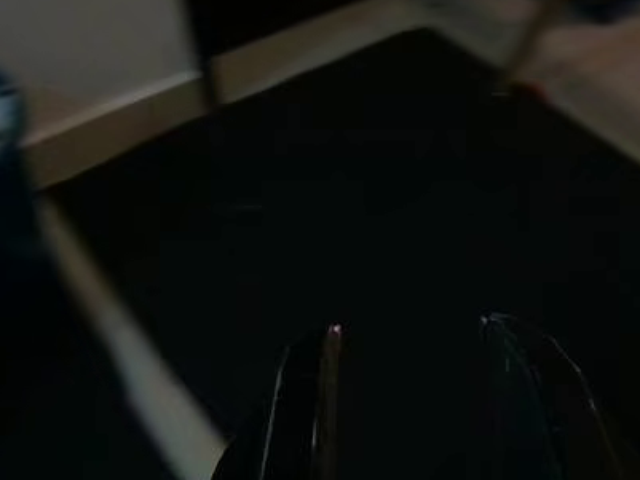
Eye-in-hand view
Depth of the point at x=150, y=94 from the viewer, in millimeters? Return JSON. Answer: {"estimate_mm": 1159}
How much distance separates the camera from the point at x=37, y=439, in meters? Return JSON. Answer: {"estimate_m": 0.877}
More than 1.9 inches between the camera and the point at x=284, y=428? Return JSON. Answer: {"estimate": true}
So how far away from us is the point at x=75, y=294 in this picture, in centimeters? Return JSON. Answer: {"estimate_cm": 100.6}
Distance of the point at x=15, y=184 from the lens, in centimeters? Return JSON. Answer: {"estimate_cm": 87.0}
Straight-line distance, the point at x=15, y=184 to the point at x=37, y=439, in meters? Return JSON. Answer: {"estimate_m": 0.333}
